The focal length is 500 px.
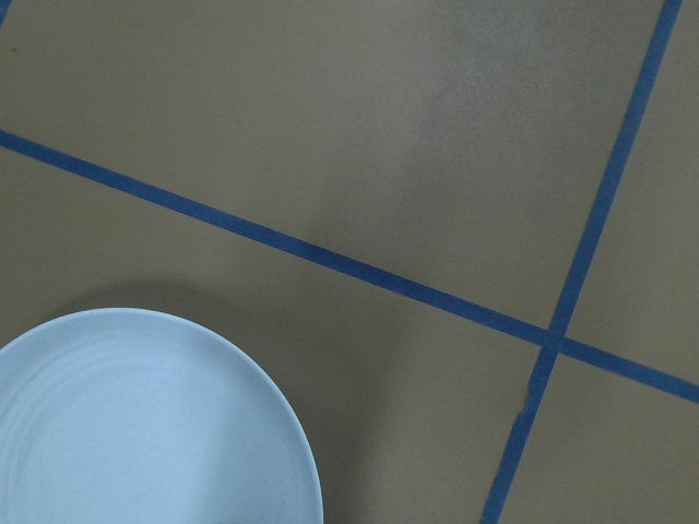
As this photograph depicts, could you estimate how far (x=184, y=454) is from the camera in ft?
0.973

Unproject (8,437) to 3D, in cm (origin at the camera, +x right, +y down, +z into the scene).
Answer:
(-20.1, 10.4, 29.4)

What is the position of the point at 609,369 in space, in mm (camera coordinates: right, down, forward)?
(148, 63, 289)

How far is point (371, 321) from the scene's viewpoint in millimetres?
299

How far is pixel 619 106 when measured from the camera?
29.7 centimetres

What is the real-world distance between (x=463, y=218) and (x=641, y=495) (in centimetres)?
18.5

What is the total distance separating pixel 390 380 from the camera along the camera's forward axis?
0.973 ft

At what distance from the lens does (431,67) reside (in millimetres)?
306

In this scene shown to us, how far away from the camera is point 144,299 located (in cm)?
31.0

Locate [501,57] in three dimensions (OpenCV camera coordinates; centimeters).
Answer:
(9.1, -12.2, 30.4)

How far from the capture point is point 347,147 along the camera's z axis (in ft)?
1.006

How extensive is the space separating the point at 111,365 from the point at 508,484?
240 mm

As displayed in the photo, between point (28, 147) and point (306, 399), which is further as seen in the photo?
point (28, 147)

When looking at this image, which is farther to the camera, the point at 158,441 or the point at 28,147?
the point at 28,147

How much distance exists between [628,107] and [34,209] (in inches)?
14.49

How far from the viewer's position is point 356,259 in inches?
11.90

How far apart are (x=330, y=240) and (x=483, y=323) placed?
0.336 feet

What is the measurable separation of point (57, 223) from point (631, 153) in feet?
1.152

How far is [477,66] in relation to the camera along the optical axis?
30.4 centimetres

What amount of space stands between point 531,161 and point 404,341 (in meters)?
0.130
